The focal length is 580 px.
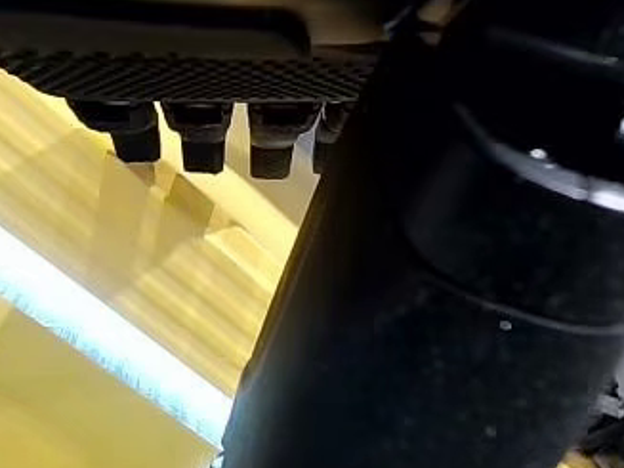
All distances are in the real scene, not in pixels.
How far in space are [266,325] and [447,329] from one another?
0.096 ft

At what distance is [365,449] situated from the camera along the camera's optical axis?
0.07 meters

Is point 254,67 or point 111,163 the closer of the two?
point 254,67

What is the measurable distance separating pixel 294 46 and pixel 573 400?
0.05m

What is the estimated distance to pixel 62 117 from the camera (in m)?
0.18

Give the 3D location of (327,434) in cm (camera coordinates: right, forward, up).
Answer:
(0.2, 7.1, -2.4)

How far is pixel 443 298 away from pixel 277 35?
32 mm

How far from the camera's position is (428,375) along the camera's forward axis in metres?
0.07

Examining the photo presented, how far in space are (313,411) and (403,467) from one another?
1.2 centimetres

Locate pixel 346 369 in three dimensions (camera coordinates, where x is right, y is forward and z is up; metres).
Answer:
(0.004, 0.067, -0.015)

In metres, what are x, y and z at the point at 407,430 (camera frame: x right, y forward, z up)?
(0.011, 0.069, -0.022)

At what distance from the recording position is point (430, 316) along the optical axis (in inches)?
2.47

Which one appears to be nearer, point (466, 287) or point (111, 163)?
point (466, 287)

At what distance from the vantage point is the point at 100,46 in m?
0.06

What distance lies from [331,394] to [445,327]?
1.6 cm

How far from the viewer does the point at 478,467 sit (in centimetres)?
7.0

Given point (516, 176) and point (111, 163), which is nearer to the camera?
point (516, 176)

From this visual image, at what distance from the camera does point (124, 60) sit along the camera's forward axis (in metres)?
0.07

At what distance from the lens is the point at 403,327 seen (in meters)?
0.06

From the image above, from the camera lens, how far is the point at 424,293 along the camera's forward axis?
2.44 inches
